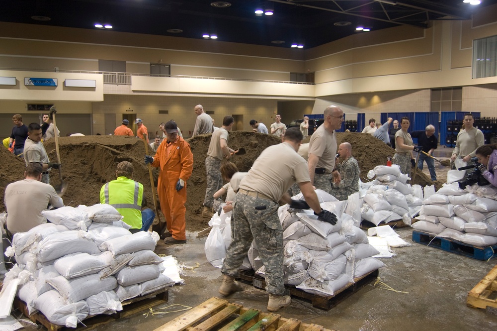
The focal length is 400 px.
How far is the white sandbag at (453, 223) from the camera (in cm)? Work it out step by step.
Opposite edges: (437, 217), (464, 225)
Physical size ≈ 37.9 cm
Size in the image = √((464 - 437)² + (225 - 217)²) = 28 px
Distance = focal length · physical size / size in the image = 400 · 37.9 / 28 = 541.4 cm
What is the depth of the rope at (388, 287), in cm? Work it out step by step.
Opposite edges: (377, 277), (408, 293)
Physical size ≈ 38.6 cm
Size in the image = √((408 - 377)² + (293 - 277)²) = 35 px
Distance = focal length · physical size / size in the image = 400 · 38.6 / 35 = 441.1 cm
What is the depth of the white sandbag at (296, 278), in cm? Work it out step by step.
Opposite edges: (284, 279), (309, 276)
Physical size ≈ 24.3 cm
Size in the image = √((309 - 284)² + (279 - 276)²) = 25 px
Distance = focal length · physical size / size in the image = 400 · 24.3 / 25 = 388.8 cm
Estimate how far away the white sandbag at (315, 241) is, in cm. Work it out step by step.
Opposite edges: (295, 239), (331, 247)
Physical size ≈ 35.9 cm
Size in the image = √((331 - 295)² + (247 - 239)²) = 37 px
Distance = focal length · physical size / size in the image = 400 · 35.9 / 37 = 388.1 cm
